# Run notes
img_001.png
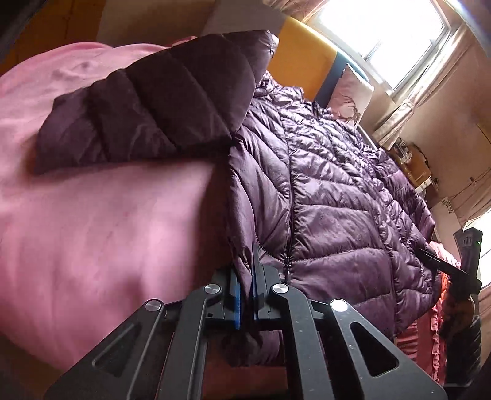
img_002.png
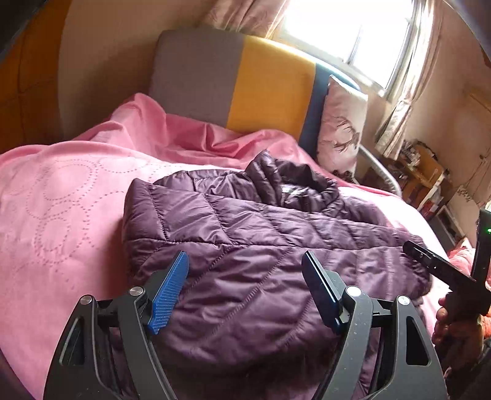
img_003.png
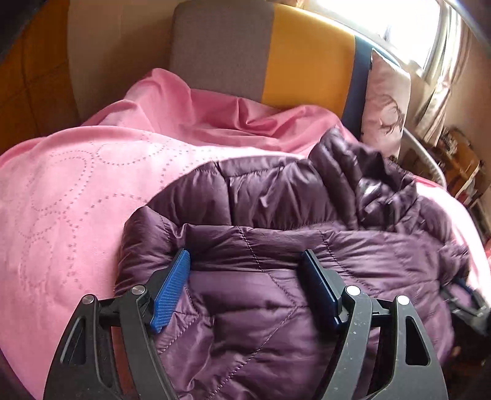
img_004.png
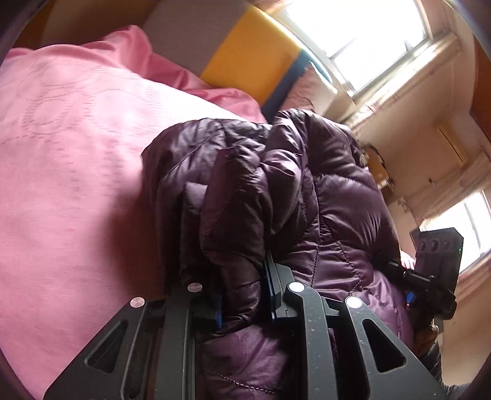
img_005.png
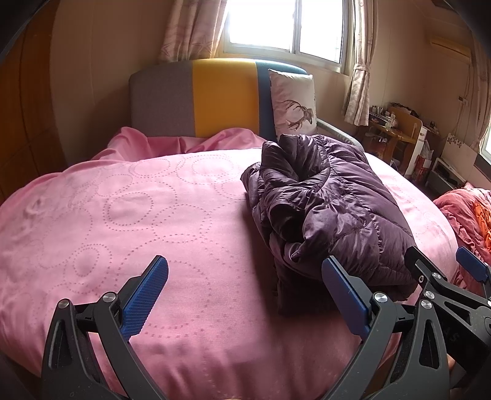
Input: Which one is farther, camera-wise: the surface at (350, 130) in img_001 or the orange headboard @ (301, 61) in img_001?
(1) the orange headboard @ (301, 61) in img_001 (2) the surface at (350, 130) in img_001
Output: (1) the orange headboard @ (301, 61) in img_001
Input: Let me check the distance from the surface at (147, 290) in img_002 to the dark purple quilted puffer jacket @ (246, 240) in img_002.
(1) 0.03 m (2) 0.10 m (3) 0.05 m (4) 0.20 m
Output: (2) 0.10 m
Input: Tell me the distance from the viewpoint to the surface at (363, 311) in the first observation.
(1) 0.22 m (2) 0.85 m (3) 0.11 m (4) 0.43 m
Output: (3) 0.11 m
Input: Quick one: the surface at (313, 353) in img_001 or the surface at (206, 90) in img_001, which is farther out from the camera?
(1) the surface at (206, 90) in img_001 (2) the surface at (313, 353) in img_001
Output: (1) the surface at (206, 90) in img_001
